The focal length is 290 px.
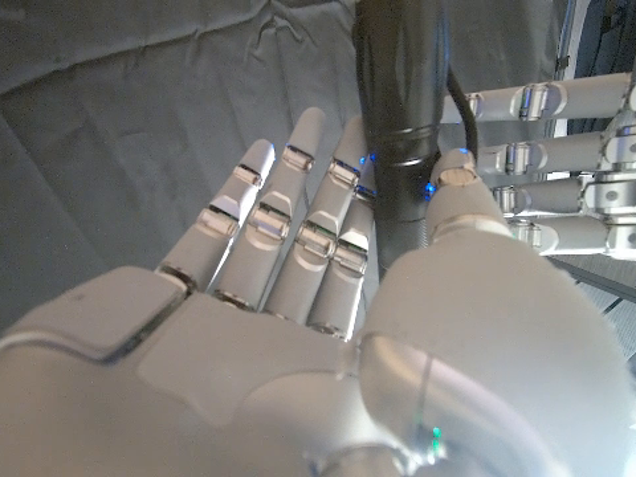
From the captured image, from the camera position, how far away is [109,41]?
0.391 m

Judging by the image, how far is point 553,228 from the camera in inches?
6.71

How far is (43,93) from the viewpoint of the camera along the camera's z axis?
377 millimetres

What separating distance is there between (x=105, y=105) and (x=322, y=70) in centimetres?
35.2

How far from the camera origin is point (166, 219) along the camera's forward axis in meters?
0.501

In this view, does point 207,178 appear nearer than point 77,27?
No

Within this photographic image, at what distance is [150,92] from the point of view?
16.93 inches

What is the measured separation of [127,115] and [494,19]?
76.1 centimetres

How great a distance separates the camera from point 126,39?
0.398m

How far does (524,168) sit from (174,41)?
0.466 m

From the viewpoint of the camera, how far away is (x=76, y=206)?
43.3 centimetres

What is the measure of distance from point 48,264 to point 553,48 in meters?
1.176

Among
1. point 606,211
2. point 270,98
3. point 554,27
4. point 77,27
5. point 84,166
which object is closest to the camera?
point 606,211

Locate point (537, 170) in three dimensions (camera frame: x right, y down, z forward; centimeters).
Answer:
(12.7, -3.6, 18.1)

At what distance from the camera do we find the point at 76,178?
0.422m

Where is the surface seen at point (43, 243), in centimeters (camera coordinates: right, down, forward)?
(-42.5, 0.7, 42.9)

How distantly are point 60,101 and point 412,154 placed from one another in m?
0.499

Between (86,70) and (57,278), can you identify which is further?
(57,278)

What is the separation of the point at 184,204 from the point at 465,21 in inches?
26.10

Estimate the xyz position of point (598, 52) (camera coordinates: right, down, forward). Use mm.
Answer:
(1237, -760, 1414)

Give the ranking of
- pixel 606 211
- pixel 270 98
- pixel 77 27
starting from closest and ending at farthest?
pixel 606 211 < pixel 77 27 < pixel 270 98

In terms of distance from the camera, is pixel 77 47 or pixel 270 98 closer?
pixel 77 47

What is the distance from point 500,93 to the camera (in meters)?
0.178
